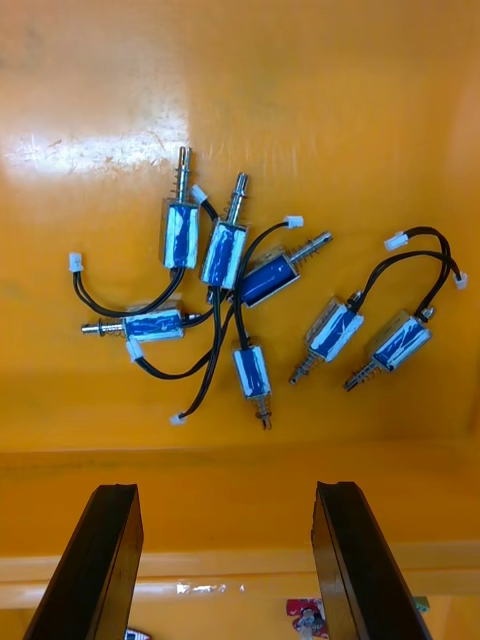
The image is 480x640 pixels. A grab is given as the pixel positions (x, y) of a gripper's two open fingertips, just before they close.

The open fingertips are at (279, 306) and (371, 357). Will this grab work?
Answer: No

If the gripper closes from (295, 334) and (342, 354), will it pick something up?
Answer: Yes

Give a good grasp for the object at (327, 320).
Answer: [[286, 302], [356, 367]]

